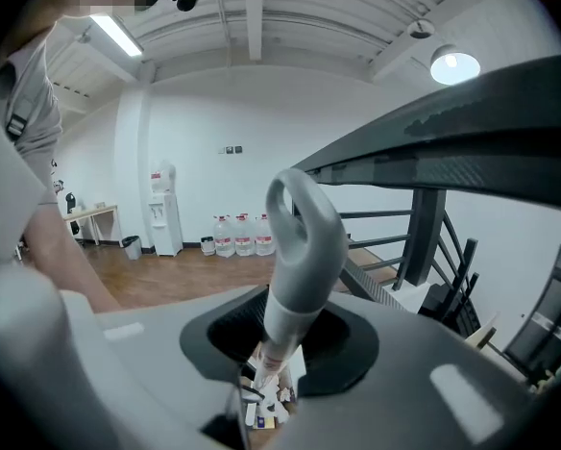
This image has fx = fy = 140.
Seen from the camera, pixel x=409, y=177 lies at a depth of 10.4 cm.
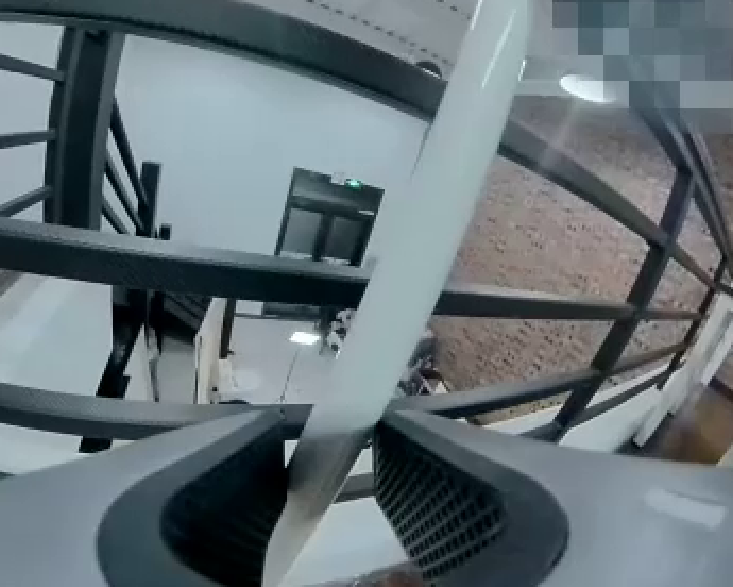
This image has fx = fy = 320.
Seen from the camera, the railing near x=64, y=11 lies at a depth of 9.6 cm.
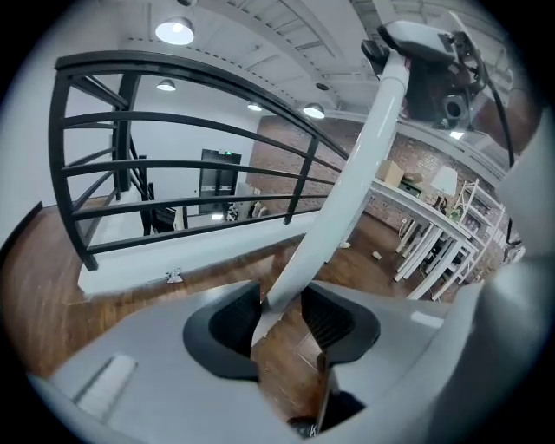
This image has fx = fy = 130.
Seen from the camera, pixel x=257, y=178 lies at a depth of 606.3 cm.
